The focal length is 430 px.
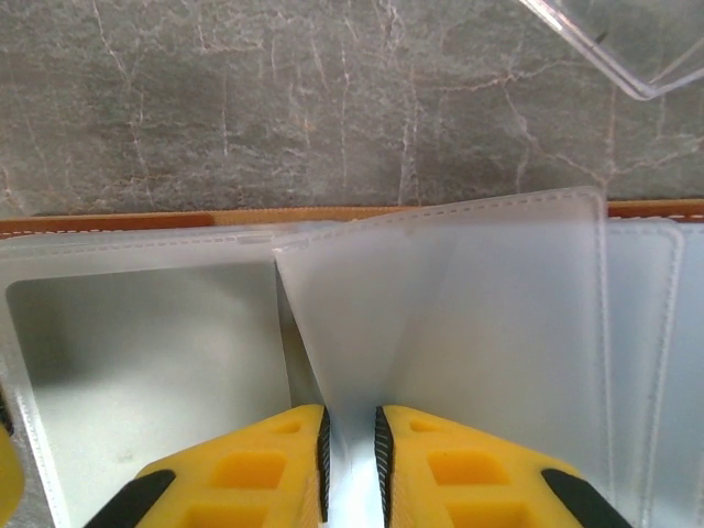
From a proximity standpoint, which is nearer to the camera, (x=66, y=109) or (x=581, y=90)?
(x=581, y=90)

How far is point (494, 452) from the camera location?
69 mm

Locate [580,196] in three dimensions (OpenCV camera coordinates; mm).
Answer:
(39, -11, 75)

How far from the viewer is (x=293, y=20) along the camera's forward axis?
7.9 cm

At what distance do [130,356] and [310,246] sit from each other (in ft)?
0.15

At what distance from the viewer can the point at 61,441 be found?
9.4cm

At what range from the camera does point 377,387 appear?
0.08 meters

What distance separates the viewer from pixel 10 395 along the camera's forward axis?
0.298 ft

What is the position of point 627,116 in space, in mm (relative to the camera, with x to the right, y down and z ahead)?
(45, -24, 71)

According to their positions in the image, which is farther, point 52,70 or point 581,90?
point 52,70

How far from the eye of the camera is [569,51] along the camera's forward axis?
2.78 inches

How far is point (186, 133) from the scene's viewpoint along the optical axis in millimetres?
89

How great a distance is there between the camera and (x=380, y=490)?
0.09 metres

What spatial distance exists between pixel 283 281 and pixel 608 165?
0.201ft

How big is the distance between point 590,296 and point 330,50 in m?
0.07

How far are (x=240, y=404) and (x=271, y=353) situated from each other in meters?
0.01

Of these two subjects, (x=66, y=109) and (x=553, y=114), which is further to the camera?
(x=66, y=109)
